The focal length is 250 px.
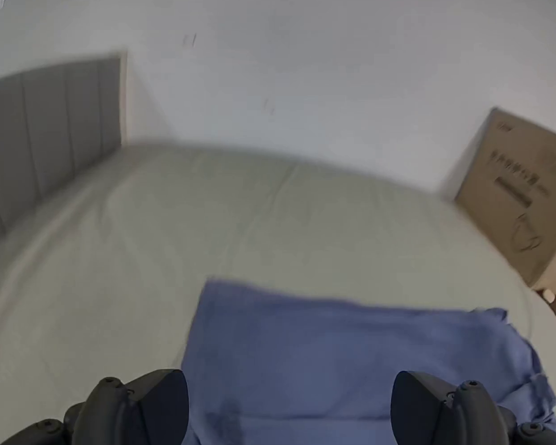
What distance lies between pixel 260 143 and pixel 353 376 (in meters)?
0.870

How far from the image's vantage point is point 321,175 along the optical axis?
83.1 centimetres

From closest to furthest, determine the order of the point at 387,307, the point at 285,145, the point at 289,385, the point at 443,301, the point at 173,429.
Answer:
the point at 173,429, the point at 289,385, the point at 387,307, the point at 443,301, the point at 285,145

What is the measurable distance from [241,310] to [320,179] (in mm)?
565

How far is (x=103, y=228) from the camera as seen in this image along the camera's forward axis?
428mm

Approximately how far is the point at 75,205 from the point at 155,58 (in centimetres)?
65.0

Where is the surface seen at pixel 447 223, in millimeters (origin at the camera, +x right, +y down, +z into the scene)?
(578, -15, 745)

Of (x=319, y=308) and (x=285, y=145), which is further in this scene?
(x=285, y=145)

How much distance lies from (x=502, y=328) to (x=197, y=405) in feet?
1.605

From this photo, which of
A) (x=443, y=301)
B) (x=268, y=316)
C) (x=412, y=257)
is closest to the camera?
(x=268, y=316)

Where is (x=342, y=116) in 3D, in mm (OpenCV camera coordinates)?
(238, -407, 894)

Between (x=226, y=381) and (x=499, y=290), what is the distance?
67.5cm

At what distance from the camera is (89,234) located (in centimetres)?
40.8

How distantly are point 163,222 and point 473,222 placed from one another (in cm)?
109.8

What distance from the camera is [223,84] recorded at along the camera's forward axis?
33.17 inches

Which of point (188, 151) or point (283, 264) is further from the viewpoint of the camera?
point (188, 151)

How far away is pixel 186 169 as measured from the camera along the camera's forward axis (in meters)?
0.711

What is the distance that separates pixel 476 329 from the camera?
0.308 metres

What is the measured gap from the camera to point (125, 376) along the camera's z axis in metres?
0.219

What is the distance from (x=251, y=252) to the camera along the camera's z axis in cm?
43.9

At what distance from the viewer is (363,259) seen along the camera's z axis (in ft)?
1.570

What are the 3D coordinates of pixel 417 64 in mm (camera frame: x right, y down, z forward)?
(505, -616, 753)

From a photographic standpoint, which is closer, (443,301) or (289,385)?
(289,385)
